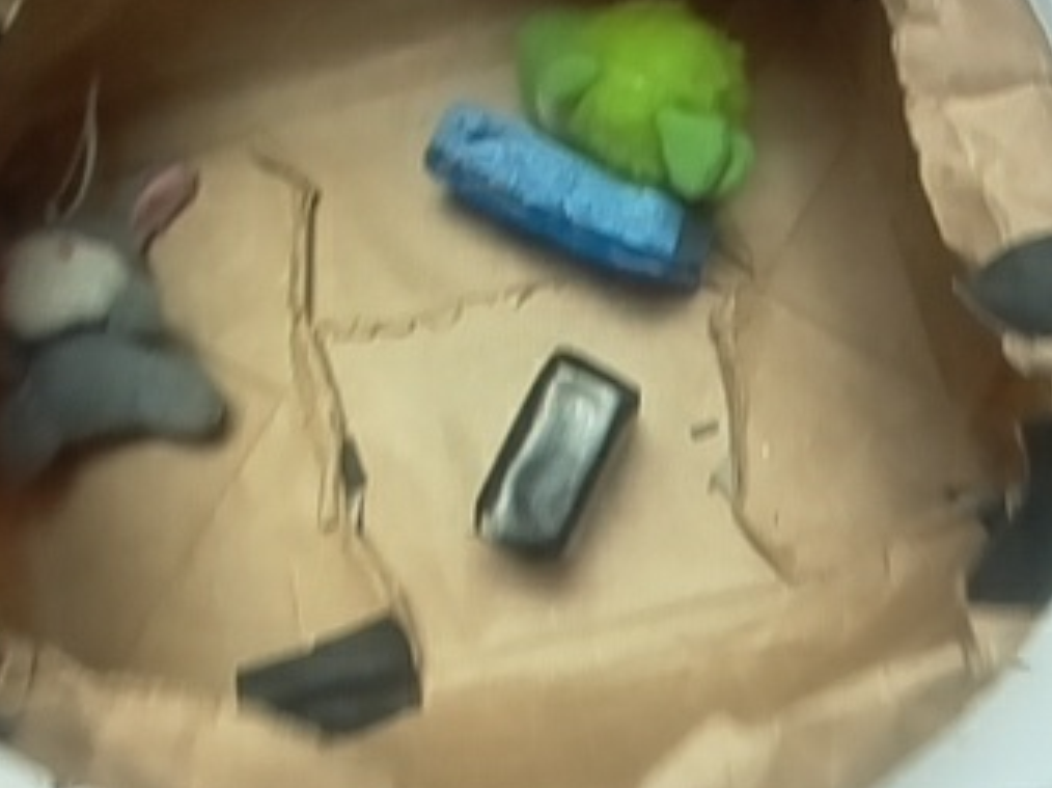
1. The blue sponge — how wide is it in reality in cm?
2.1
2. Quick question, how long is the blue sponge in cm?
7.5
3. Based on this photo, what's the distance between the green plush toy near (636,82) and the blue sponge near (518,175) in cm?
3.8
